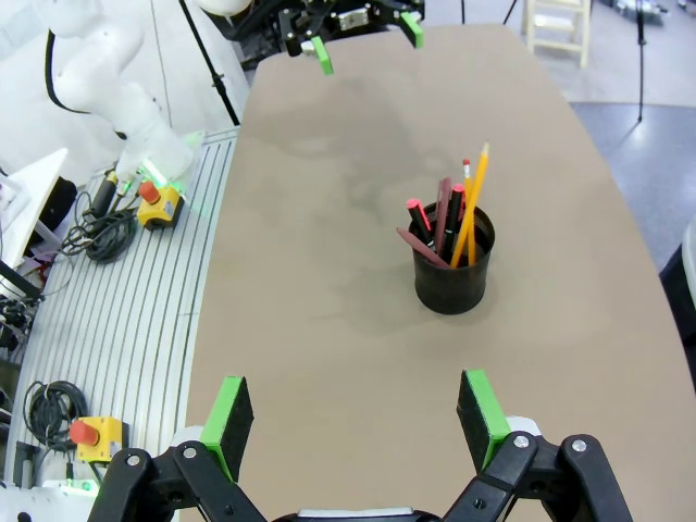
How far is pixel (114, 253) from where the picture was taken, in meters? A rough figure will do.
0.78 m
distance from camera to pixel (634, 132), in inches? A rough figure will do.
68 in
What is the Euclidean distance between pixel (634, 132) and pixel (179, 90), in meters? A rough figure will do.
2.53 m
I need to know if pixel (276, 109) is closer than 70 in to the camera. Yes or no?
yes
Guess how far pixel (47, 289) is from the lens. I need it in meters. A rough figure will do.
0.81 m
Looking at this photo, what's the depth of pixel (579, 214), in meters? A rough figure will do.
0.46 m
